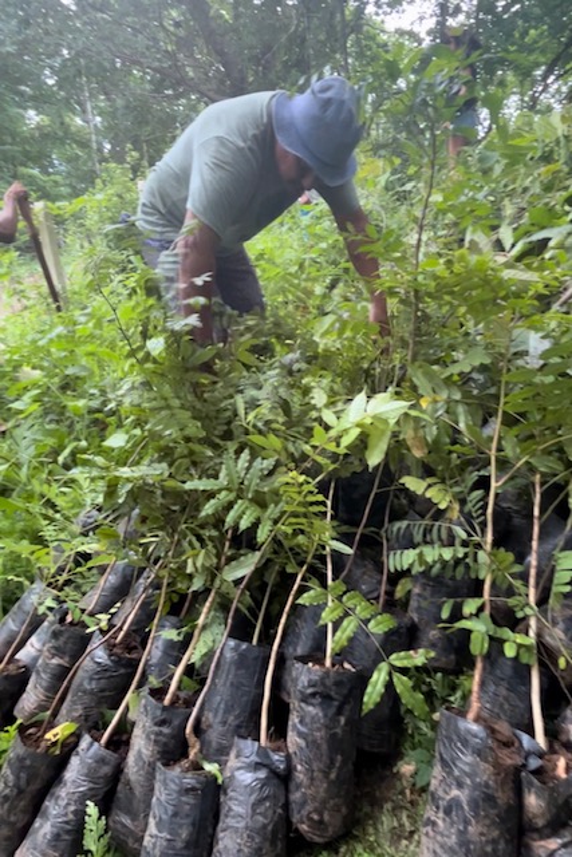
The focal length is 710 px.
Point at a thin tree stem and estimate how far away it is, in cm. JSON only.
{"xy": [488, 544], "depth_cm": 128.1}
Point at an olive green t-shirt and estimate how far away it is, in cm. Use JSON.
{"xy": [225, 176], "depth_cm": 170.7}
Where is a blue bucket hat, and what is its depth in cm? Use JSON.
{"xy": [322, 127], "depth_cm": 162.7}
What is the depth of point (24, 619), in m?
1.838
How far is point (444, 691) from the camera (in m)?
1.406
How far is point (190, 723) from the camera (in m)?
1.416
